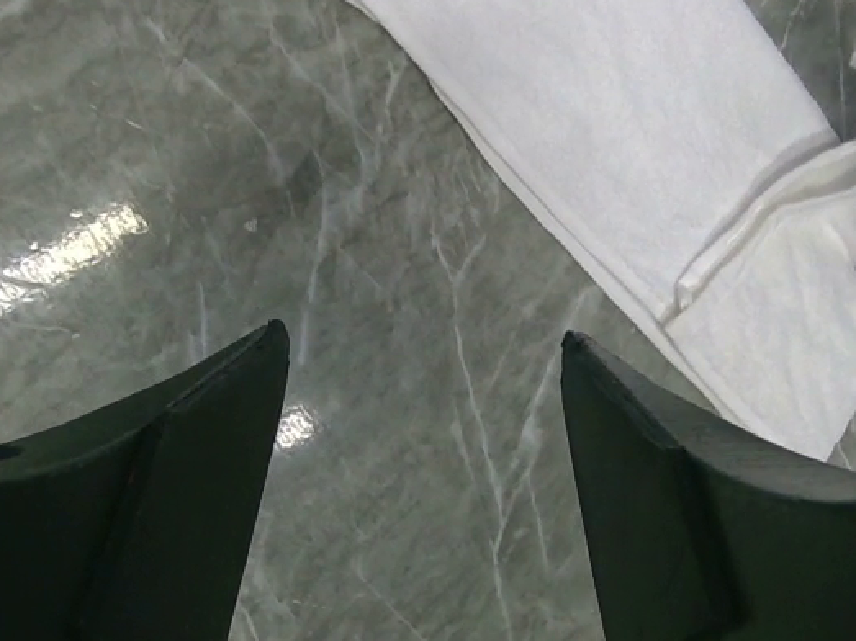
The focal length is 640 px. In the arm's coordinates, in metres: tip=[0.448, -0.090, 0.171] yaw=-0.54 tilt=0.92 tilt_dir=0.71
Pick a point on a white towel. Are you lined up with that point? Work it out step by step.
White towel: pixel (560, 2)
Where the gripper would land if lowered straight down: (308, 296)
Error right in the image: about 0.127 m
Error up in the image: about 0.151 m
Image right, in the arm's axes = (cos(yaw), sin(yaw)) = (cos(-0.54), sin(-0.54)) = (0.858, -0.514)
Image up, in the arm's axes = (-sin(yaw), cos(yaw)) = (0.514, 0.858)
Move = error right * image right + error up * image up = 0.127 * (0.858, -0.514) + 0.151 * (0.514, 0.858) = (0.187, 0.064) m
Goal = tip + move = (0.448, -0.090) + (0.187, 0.064) = (0.635, -0.026) m
Distance to move = sqrt(0.187^2 + 0.064^2) = 0.198 m
Lined up (within 0.02 m)? 0.198 >= 0.02, so no
